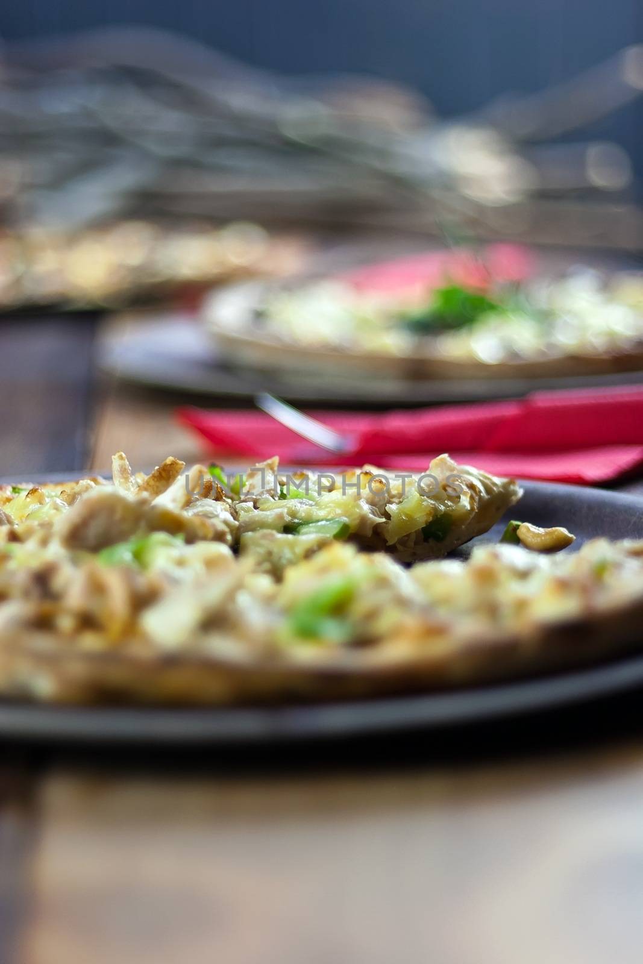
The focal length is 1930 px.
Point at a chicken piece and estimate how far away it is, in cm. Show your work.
Location: (101, 519)
Edge pixels: (58, 535), (149, 501)
Apparent size = √((149 - 58)² + (535 - 501)²) = 97 px
Actual size ≈ 2.9 cm
Depth = focal length × actual size / apparent size = 1930 × 2.9 / 97 = 57.7 cm
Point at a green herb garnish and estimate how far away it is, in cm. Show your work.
Location: (450, 309)
Edge pixels: (405, 322), (498, 302)
Apparent size = √((498 - 405)² + (322 - 302)²) = 95 px
Actual size ≈ 4.8 cm
Depth = focal length × actual size / apparent size = 1930 × 4.8 / 95 = 97.5 cm
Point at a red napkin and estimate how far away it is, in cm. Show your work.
Location: (445, 269)
Edge pixels: (341, 279), (532, 259)
Apparent size = √((532 - 341)² + (279 - 259)²) = 192 px
Actual size ≈ 12.6 cm
Depth = focal length × actual size / apparent size = 1930 × 12.6 / 192 = 126.7 cm
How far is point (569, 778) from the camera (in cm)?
52.5
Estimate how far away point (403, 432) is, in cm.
78.3
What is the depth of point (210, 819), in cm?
51.3
